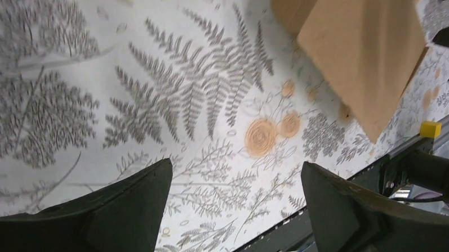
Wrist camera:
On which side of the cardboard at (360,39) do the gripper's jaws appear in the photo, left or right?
left
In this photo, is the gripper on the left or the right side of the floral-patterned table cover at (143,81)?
right
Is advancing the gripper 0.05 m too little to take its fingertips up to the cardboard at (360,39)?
yes
